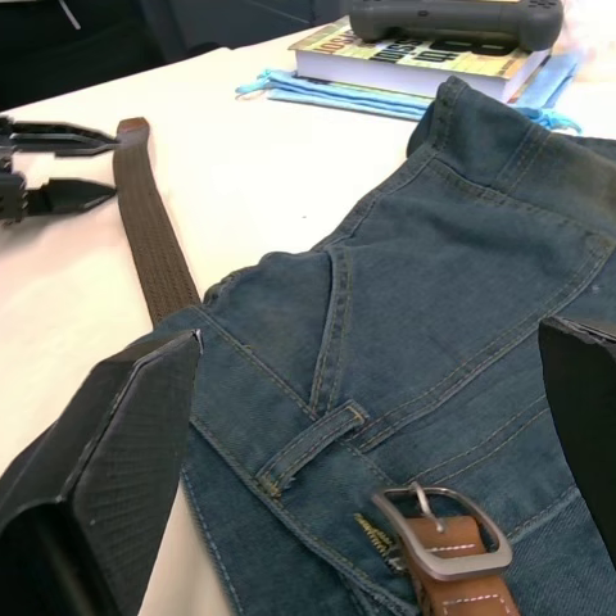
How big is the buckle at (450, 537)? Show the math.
Real span ≈ 4.0 cm
Opposite edges: (404, 487), (484, 574)
Span in pixels = √((484 − 404)² + (574 − 487)²) = 118 px
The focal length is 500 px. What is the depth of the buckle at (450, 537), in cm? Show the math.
Distance = focal length × real span ÷ span in pixels = 500 × 4.0 ÷ 118 = 16.9 cm
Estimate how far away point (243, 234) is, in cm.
35.6
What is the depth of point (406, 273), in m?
0.29
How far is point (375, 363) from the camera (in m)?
0.24
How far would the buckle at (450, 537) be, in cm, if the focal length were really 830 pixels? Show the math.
Distance = focal length × real span ÷ span in pixels = 830 × 4.0 ÷ 118 = 28.1 cm
